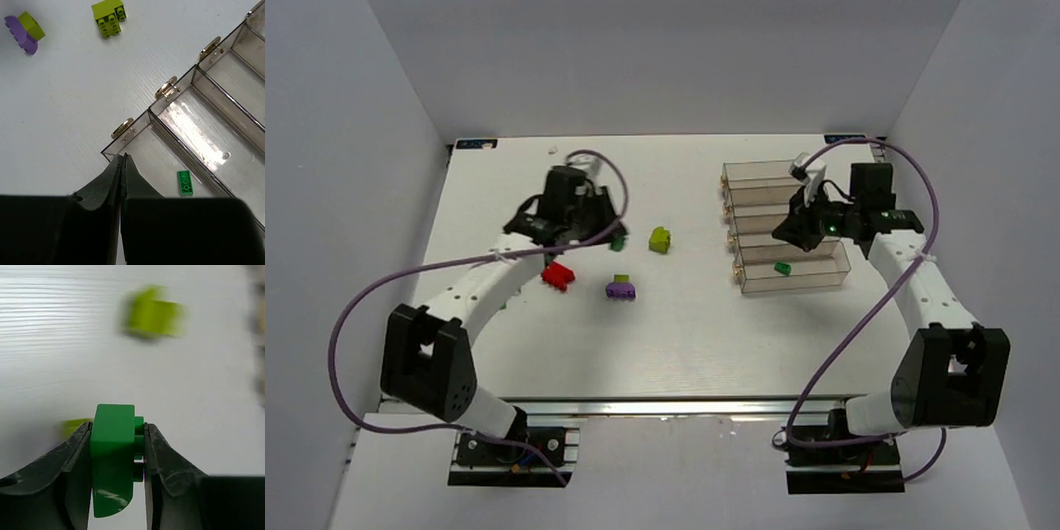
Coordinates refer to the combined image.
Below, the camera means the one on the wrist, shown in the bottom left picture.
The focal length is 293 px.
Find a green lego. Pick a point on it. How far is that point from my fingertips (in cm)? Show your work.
Where the fingertips would meet: pixel (119, 429), depth ≈ 14.9 cm
Green lego: pixel (114, 457), depth ≈ 12.6 cm
Ahead = object depth - fingertip depth = 12.6 - 14.9 = -2.3 cm
Right of the fingertips ≈ -0.1 cm
Down from the fingertips ≈ 0.9 cm
Straight-line distance = √(ahead² + right² + down²) = √((-2.3)² + (-0.1)² + 0.9²) = 2.5 cm
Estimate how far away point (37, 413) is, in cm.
27.9
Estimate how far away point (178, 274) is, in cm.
32.5
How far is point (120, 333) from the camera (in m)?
0.305
